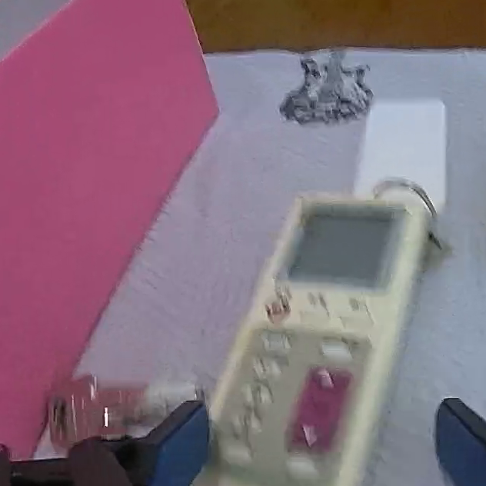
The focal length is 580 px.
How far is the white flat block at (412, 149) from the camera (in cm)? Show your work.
True size ≈ 4.0 cm
Endpoints: (361, 142), (446, 155)
Apparent size = sqrt((446 - 361)^2 + (155 - 142)^2) = 86 px
Distance from the camera = focal length * true size / apparent size = 580 * 4.0 / 86 = 27.0 cm
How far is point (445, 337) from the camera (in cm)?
18.8
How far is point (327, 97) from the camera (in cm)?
29.9
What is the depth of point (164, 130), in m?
0.25
